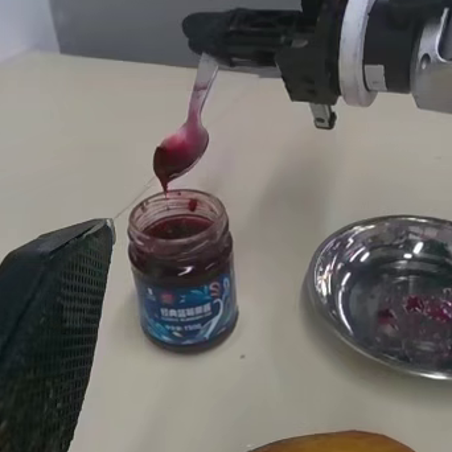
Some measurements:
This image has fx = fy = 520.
Operator: Is it the round steel dish at (393, 282) or the small jam jar at (181, 242) that's farther from the camera?
Robot: round steel dish
Operator: Could you tell me how long the small jam jar at (181, 242) is in the real world in inches? Digits only.
Robot: 3.4
Operator: Would a 3.7 in slot accommodate the small jam jar at (181, 242) widthwise? Write 1 for yes and 0 for no.
Robot: 1
